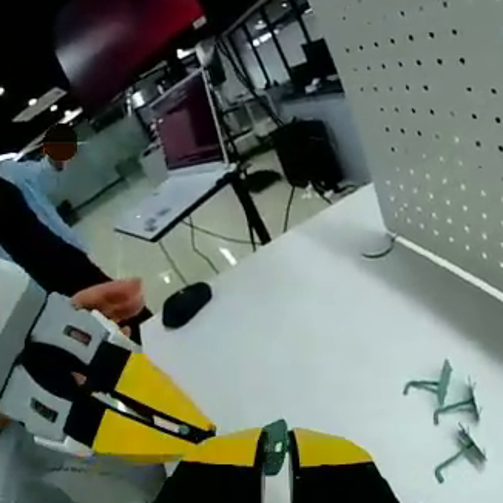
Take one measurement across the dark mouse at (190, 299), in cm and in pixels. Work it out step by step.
Real span ≈ 9.9 cm
Endpoints: (162, 322), (208, 285)
Span in pixels = sqrt((208 - 162)^2 + (322 - 285)^2) = 59 px
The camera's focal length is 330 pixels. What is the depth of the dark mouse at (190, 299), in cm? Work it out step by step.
Distance = focal length * real span / span in pixels = 330 * 9.9 / 59 = 55.4 cm
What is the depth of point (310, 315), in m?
0.421
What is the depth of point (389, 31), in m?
0.233
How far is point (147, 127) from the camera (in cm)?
470.0
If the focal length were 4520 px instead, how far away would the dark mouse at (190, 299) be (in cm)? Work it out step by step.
Distance = focal length * real span / span in pixels = 4520 * 9.9 / 59 = 758.4 cm
